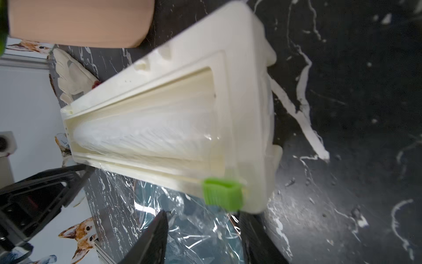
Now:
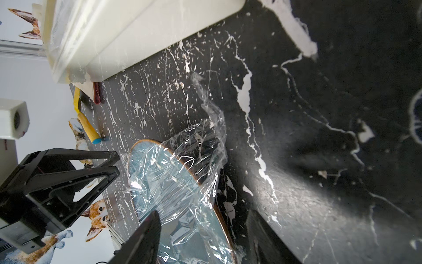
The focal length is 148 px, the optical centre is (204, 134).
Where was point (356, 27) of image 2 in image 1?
[355, 147]
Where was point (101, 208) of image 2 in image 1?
[88, 228]
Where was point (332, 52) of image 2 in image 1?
[338, 157]
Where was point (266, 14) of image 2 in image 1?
[288, 115]
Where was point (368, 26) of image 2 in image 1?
[363, 149]
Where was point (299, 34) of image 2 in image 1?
[313, 138]
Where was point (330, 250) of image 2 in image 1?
out of view
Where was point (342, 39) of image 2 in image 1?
[345, 151]
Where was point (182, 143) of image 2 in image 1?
hidden
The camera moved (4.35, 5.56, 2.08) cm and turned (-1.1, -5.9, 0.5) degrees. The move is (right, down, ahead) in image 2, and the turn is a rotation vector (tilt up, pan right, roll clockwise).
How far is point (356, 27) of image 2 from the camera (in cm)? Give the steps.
In image 1: (355, 147)
Lens distortion: small, but non-square pixels can throw off triangulation
Depth ≈ 7.4 cm
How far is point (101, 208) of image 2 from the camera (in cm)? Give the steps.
In image 1: (88, 228)
Lens distortion: small, but non-square pixels can throw off triangulation
Depth ≈ 71.5 cm
